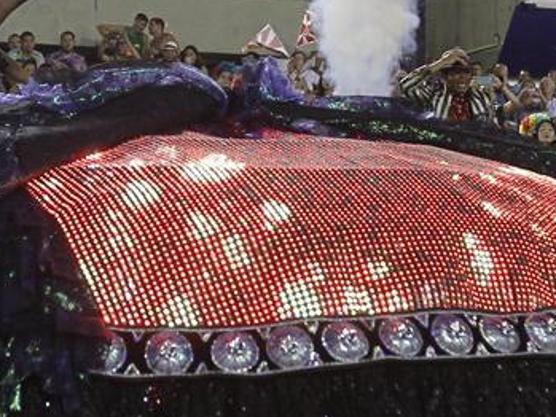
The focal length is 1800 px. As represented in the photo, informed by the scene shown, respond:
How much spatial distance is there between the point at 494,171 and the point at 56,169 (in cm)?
144

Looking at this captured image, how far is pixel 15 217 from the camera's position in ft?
15.4

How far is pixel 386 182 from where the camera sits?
206 inches

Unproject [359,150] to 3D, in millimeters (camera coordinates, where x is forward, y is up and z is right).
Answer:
(5533, 179, 249)

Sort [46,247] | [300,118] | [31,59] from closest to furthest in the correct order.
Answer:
[46,247] → [300,118] → [31,59]

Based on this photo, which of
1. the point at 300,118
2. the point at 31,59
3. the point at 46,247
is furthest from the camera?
the point at 31,59

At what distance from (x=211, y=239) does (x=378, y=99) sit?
131 centimetres

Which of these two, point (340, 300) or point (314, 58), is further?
point (314, 58)

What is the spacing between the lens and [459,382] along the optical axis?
4948mm

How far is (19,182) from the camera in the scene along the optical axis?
4.78 m

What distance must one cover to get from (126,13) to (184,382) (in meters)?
16.3

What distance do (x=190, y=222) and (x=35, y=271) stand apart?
0.46 m

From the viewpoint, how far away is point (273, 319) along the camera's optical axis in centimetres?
476

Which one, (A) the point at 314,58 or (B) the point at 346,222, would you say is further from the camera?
(A) the point at 314,58

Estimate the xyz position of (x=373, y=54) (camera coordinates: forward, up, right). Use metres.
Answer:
(11.17, 0.95, 0.59)

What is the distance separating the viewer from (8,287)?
4605mm

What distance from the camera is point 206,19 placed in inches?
826

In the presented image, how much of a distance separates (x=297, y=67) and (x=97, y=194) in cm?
869

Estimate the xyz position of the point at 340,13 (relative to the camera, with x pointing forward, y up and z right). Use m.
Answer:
(11.29, 1.23, 0.39)

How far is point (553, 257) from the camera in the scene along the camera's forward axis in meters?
5.30

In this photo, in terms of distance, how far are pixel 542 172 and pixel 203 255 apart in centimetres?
142

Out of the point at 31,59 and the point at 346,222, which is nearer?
the point at 346,222

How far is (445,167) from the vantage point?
5462 millimetres
